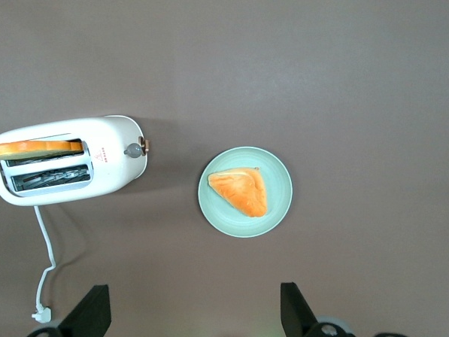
1. What left-right shift would put the TCP in line with the toaster @ (107, 162)?
6.4 in left
2. Gripper needs to face the toast @ (28, 150). What's the shift across and up/down?
9.7 in left; 2.6 in up
